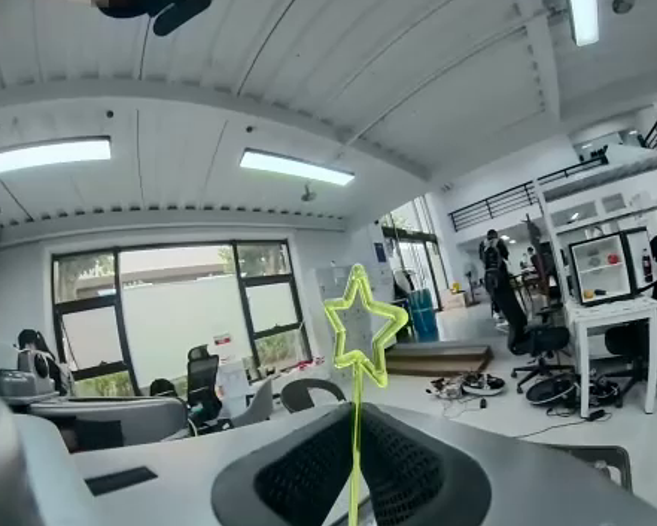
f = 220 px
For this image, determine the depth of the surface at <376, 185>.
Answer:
around 339.5 centimeters
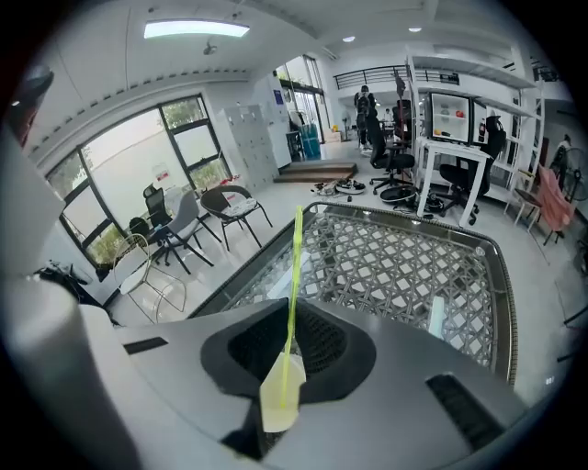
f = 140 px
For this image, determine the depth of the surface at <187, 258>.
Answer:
around 162.8 centimeters
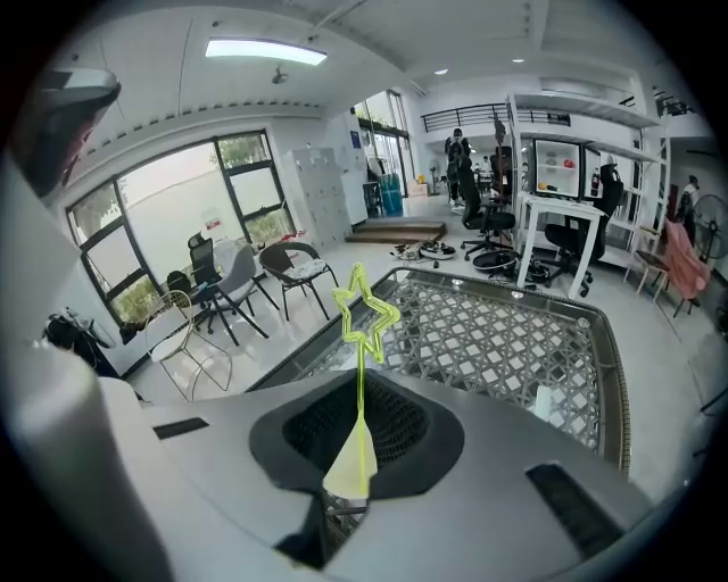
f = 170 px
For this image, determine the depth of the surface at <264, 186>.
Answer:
around 259.7 centimeters
